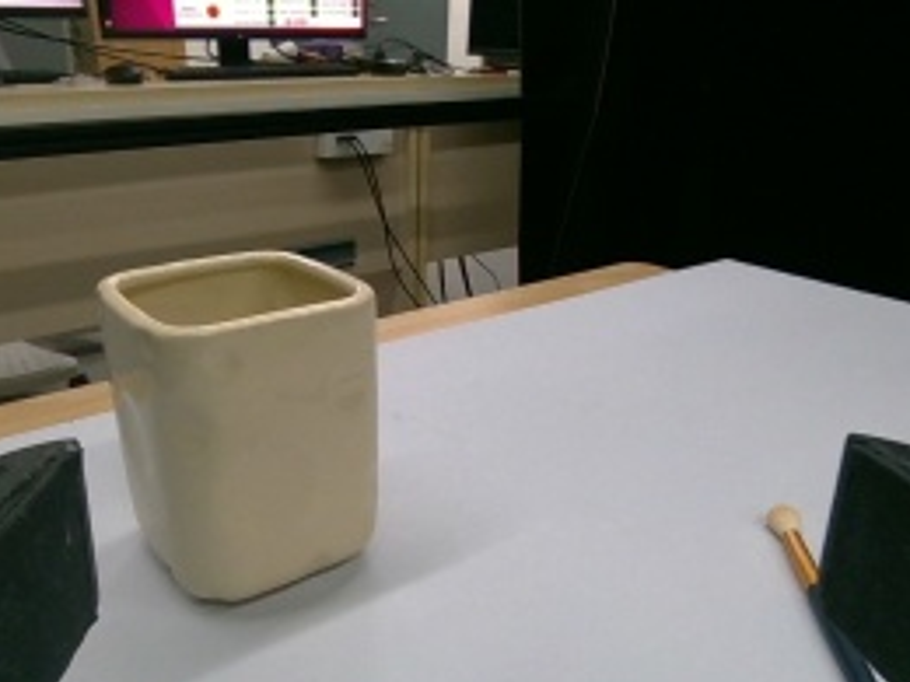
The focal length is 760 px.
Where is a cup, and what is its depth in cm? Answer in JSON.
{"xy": [243, 421], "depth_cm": 25.1}
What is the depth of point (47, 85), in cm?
135.6
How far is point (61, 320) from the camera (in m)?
1.45
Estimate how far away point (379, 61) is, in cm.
179.2
